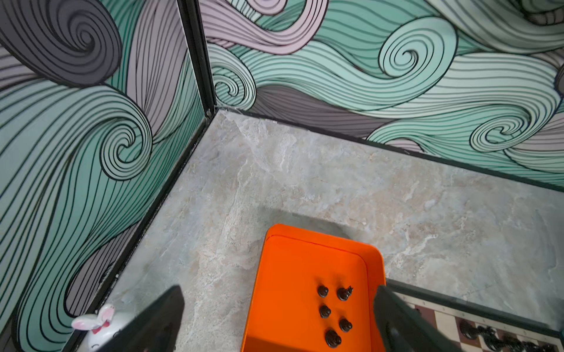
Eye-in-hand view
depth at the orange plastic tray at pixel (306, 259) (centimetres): 34.5
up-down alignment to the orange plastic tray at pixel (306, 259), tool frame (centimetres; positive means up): -18.1
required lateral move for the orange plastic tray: right
